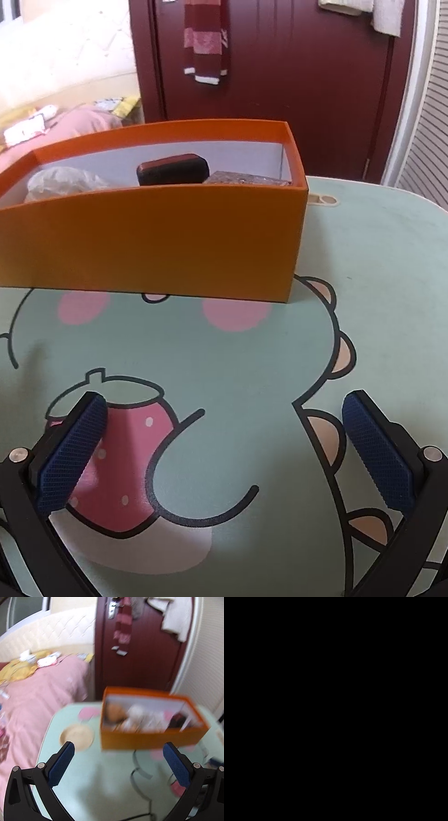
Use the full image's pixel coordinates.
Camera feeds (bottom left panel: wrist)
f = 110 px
**what is distance of the orange box at pixel column 146, row 737 to the camera**
about 165 mm

**Give the depth of the surface at column 114, row 626 relative to the camera.**
about 639 mm

**need distance the pink bed at pixel column 32, row 707 to the surface at column 158, row 791**
about 477 mm

**Between the surface at column 65, row 697 and the surface at column 158, row 791, what's closest to the camera?**
the surface at column 158, row 791

**I need the depth offset of the surface at column 92, row 626 relative to the surface at column 141, row 745, please.**
about 450 mm

